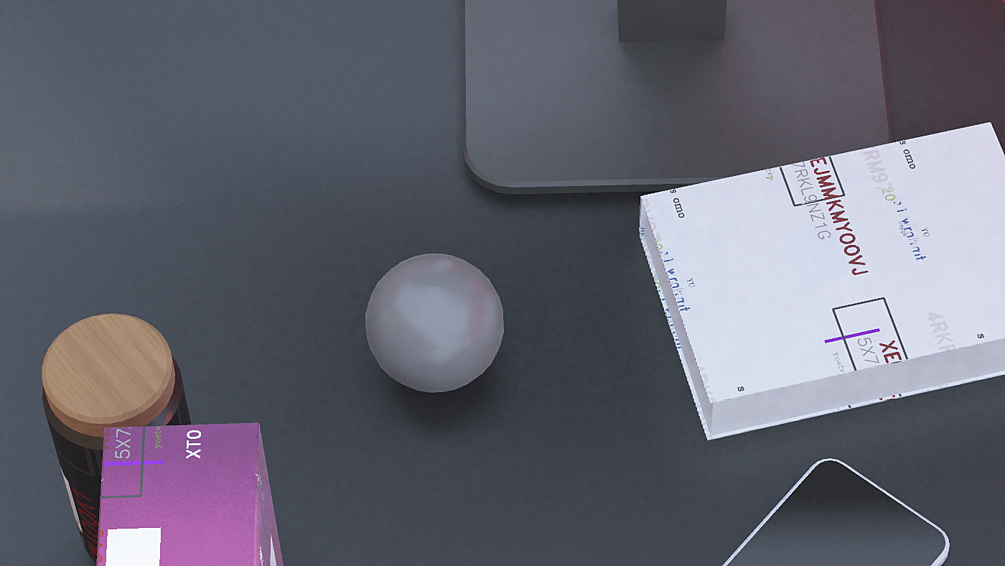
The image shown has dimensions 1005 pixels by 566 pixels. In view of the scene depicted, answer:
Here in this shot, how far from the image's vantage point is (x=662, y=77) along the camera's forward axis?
1510 millimetres

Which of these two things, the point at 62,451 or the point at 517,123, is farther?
the point at 517,123

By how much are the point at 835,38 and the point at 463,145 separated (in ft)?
0.674

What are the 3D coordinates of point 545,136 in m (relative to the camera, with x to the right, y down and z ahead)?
(0.022, -0.075, 1.490)

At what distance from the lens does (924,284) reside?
1405 mm

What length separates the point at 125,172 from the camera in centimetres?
149.4

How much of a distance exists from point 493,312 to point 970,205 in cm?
24.5

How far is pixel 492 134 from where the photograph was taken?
58.71 inches

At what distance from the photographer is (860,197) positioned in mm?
1434

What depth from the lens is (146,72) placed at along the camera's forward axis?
153.1 cm

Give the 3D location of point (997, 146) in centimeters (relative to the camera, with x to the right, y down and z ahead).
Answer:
(24.7, -6.8, 145.0)

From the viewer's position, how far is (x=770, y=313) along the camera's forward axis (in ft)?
4.584

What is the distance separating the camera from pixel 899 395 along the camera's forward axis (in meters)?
1.410

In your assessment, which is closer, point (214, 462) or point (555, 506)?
point (214, 462)

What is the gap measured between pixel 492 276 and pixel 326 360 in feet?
0.311

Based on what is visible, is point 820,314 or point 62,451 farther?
point 820,314

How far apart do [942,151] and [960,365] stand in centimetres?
11.6
